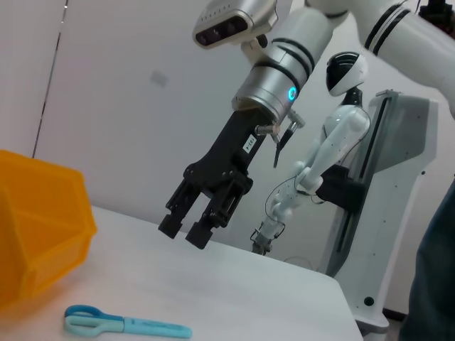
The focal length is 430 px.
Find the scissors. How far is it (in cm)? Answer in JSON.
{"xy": [124, 325], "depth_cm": 41.0}
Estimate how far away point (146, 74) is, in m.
0.795
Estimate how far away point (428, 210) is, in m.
2.614
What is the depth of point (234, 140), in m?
0.502
